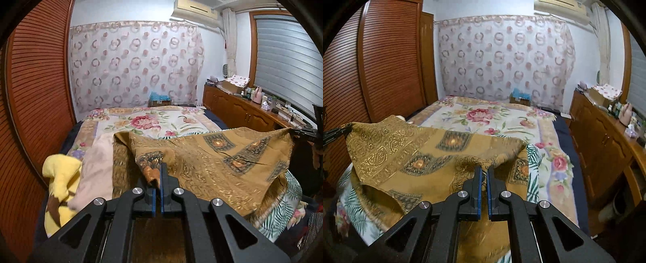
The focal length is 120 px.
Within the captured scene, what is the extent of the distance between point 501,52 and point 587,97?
1.37 m

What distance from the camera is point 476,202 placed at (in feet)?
0.24

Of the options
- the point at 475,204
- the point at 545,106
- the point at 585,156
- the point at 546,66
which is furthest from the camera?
the point at 545,106

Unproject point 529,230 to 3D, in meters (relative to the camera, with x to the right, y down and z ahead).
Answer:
(0.022, 0.046, 0.047)

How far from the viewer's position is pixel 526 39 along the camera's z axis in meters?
1.31

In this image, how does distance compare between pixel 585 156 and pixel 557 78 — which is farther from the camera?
pixel 557 78

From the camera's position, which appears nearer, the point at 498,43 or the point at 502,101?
the point at 498,43

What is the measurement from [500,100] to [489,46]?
0.90m

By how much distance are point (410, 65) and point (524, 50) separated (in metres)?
1.50

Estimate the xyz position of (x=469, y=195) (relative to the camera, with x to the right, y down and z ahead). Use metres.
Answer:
(-0.010, 0.038, 0.076)

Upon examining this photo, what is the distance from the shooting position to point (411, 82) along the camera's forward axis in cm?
98.1

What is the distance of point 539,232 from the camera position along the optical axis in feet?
0.17

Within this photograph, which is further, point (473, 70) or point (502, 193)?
point (473, 70)

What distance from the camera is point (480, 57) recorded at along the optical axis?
1.64 m

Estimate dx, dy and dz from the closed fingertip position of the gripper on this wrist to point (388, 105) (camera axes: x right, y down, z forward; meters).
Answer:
(-0.788, -0.300, 0.646)

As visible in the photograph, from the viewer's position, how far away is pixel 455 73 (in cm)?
187.9

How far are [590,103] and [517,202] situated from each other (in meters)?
1.69

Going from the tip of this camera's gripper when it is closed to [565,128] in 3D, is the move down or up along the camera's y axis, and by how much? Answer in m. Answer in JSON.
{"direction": "up", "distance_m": 0.129}

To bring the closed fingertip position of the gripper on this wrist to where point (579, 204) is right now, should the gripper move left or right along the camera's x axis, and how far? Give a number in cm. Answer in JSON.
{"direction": "right", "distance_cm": 46.5}

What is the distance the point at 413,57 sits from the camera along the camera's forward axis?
34.61 inches

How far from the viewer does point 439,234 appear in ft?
0.14

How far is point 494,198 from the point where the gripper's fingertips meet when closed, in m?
0.05

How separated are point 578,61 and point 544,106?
0.99m

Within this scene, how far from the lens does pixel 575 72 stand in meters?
1.35

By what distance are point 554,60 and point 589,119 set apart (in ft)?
3.20

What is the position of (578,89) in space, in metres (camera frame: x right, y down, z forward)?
(1.419, -0.742, 1.415)

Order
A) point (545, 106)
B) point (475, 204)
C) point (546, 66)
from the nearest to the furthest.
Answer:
point (475, 204)
point (546, 66)
point (545, 106)
